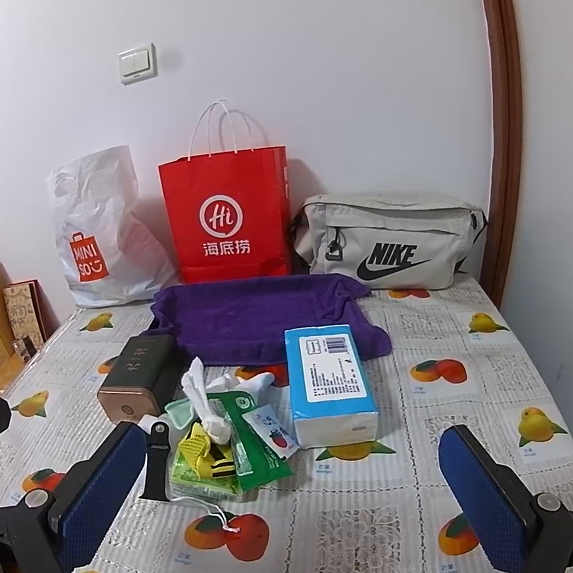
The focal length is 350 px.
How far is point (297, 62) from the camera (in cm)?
55.6
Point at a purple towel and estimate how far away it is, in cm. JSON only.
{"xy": [228, 322], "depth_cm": 59.0}
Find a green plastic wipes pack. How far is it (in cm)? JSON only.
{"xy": [256, 459], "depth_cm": 31.3}
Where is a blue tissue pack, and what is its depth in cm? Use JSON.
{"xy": [334, 406], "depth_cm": 34.6}
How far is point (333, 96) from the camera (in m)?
0.594
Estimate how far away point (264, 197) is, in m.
0.598
